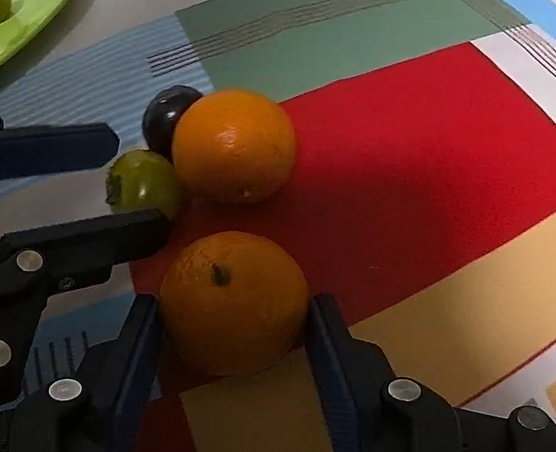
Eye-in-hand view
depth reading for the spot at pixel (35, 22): 0.228 m
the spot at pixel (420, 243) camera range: 0.145 m
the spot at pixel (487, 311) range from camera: 0.130 m
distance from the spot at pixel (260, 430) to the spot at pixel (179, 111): 0.112 m
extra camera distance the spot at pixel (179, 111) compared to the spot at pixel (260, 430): 0.037 m
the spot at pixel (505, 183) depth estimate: 0.154 m
